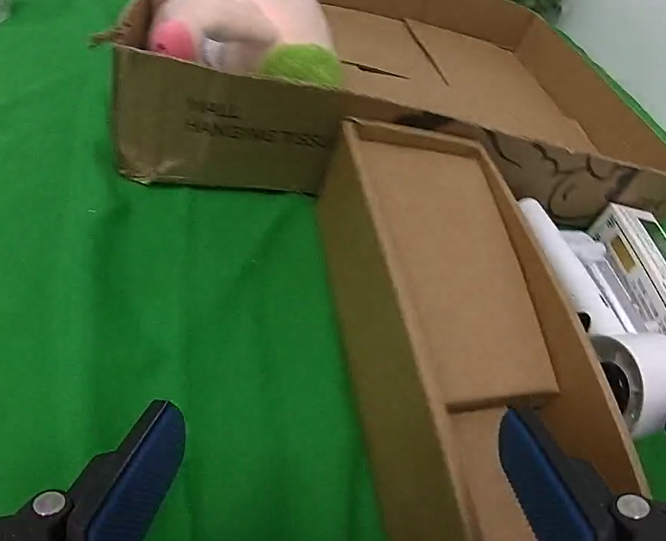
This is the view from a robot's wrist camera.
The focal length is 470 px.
Operator: How far back is point (299, 106) relative to point (306, 520), as seen by the camera?
Robot: 2.3 in
Operator: What's the camera's distance to point (50, 115)?
Robot: 9.8 in
Operator: Find the distance between point (414, 218) and the camera.
Robot: 8.0 in
Operator: I'm wondering how far point (544, 27) is from point (414, 218).
Robot: 19.3 in
Operator: What's the camera depth reading for point (38, 202)?
Robot: 8.1 in
